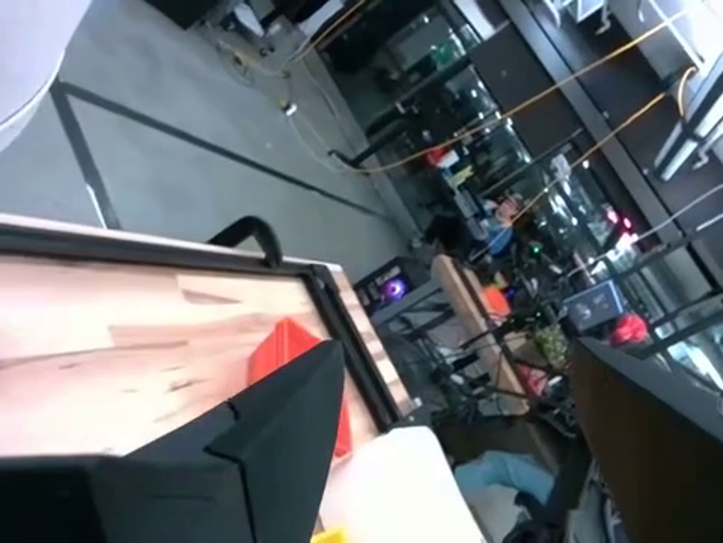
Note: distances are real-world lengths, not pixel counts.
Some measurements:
how far is it point (612, 39) to point (425, 49)
It's about 1.60 meters.
Which of these is closer to the viewer: point (80, 119) or point (220, 320)?
Point (220, 320) sits closer.
I need to know if point (127, 436) is closer than 0.2 meters to the camera.
no
Give me the depth of point (425, 49).
4.37 meters or so.
Work out whether point (464, 347) or point (607, 263) is the more distant one.
Point (607, 263) is deeper.
At what distance from the camera does point (612, 39) appear?
I'd say 3.91 meters.
